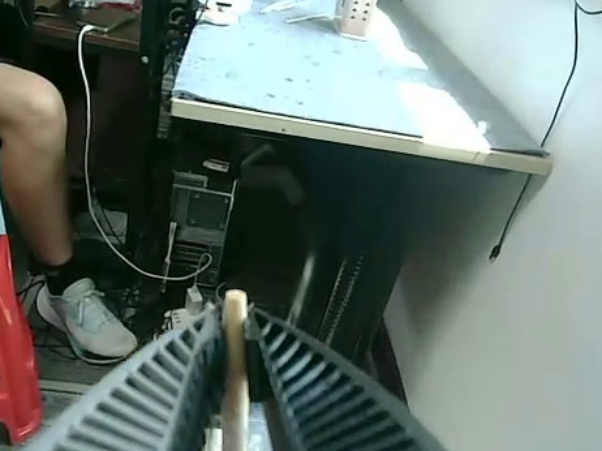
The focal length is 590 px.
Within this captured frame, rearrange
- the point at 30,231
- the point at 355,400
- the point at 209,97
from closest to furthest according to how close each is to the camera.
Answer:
1. the point at 355,400
2. the point at 209,97
3. the point at 30,231

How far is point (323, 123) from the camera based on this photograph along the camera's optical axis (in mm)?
767

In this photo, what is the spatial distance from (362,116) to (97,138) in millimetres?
591

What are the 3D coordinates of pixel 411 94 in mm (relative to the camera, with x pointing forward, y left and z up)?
(907, -169, 201)

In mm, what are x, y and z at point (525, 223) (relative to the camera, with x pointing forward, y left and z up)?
(829, -313, 3)

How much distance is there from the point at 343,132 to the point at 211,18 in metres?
0.368

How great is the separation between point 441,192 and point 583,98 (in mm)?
380

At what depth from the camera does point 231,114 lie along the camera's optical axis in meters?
0.749

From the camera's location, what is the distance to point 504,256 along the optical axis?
2.842 feet

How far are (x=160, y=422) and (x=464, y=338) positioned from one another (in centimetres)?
90.6

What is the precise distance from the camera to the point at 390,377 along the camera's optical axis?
1132 mm

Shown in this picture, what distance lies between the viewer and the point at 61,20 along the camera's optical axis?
990 mm

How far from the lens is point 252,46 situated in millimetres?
930

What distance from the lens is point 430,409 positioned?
1.009 metres

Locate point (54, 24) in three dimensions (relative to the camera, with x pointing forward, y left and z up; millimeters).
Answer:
(971, 411, 335)

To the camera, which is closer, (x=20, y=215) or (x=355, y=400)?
(x=355, y=400)

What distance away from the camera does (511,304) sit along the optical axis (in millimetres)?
832

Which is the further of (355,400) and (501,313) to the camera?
(501,313)

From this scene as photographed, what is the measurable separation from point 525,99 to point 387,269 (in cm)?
33.2

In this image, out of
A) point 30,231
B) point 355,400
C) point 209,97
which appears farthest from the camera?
point 30,231

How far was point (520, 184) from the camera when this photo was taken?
0.861m

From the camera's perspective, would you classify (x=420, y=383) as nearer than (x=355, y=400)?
No

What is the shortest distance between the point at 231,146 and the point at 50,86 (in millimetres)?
325
